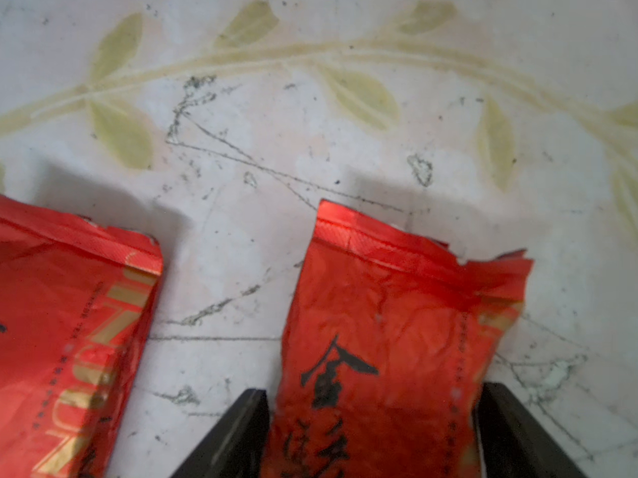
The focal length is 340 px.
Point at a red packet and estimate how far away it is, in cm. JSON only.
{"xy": [399, 319], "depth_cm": 7.7}
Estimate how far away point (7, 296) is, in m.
0.09
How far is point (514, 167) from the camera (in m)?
0.10
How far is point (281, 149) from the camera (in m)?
0.11
